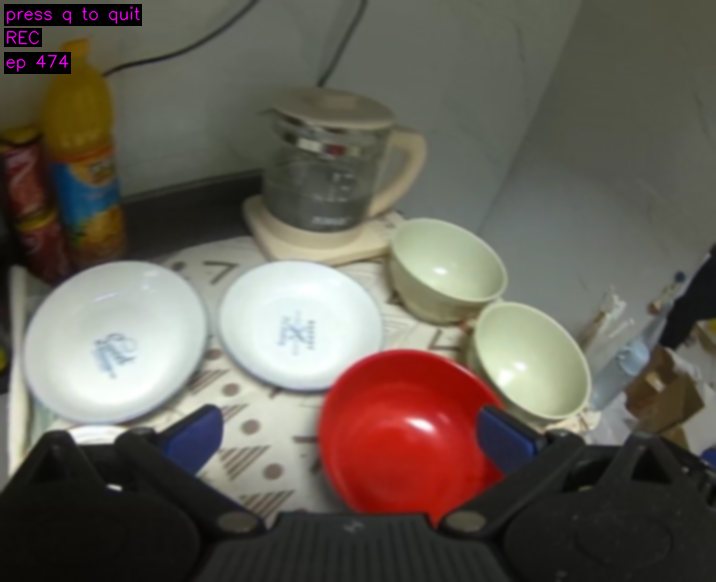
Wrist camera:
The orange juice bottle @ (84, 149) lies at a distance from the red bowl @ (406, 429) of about 419 millimetres.
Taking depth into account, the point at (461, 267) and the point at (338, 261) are 167 millimetres apart.
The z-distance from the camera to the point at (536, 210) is 1000 millimetres.
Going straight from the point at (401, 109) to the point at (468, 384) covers 520 millimetres.
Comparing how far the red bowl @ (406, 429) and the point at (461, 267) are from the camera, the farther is the point at (461, 267).
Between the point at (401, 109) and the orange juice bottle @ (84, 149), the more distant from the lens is the point at (401, 109).
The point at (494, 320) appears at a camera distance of 419 millimetres.
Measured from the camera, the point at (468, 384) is 330 millimetres away.
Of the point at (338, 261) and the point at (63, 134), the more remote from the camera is the point at (338, 261).
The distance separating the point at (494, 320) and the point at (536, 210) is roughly 727 millimetres.
